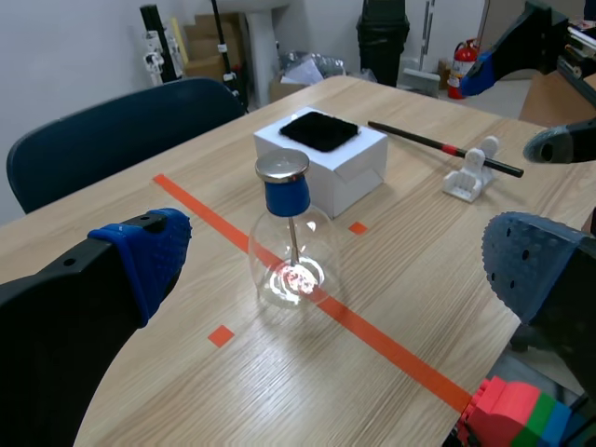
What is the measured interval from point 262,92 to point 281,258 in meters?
2.395

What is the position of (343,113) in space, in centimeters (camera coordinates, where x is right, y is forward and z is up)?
(8.5, 74.3, 23.8)

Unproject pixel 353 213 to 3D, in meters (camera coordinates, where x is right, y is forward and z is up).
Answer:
(0.071, 0.502, 0.022)

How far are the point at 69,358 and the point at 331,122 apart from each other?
1.607 ft

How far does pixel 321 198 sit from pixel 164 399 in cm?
29.6

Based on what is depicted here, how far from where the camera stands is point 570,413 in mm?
255

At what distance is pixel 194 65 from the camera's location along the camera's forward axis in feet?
7.381

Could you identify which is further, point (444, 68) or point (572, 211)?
point (444, 68)

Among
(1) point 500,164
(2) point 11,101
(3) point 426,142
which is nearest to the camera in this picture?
(1) point 500,164

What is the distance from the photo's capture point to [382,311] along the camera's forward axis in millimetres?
378

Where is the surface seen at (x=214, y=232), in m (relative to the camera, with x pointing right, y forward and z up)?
(-0.115, 0.488, -0.003)

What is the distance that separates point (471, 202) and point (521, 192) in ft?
0.256

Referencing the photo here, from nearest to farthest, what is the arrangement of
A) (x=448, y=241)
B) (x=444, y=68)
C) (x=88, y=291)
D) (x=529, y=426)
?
1. (x=88, y=291)
2. (x=529, y=426)
3. (x=448, y=241)
4. (x=444, y=68)

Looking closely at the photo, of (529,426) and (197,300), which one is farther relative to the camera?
(197,300)

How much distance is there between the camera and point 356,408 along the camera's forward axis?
0.307 meters

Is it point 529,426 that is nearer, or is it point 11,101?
point 529,426

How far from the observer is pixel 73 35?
1.582 m

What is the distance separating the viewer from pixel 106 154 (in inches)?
25.69

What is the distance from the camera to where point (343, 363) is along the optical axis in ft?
1.108

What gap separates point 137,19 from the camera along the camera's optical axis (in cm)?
182.1

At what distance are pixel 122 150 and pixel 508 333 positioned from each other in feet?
2.181

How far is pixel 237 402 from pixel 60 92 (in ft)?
5.961

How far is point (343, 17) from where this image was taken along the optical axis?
2424 mm
